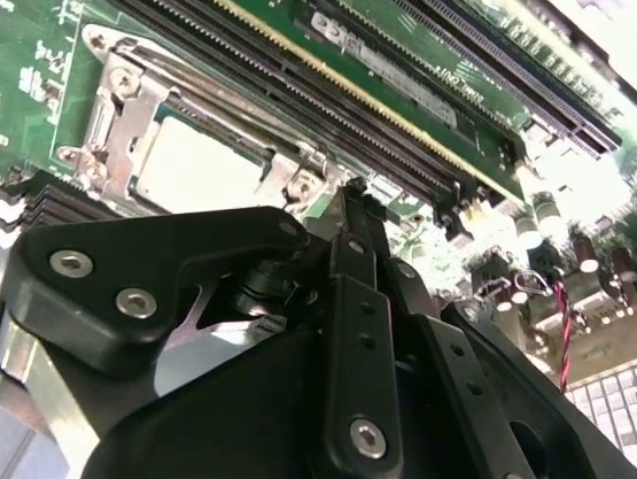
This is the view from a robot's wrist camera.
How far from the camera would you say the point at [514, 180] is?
0.129 metres
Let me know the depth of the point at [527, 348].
0.183 metres
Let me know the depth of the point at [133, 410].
0.066 metres
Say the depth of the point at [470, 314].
0.121 metres
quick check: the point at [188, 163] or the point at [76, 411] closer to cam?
The point at [76, 411]
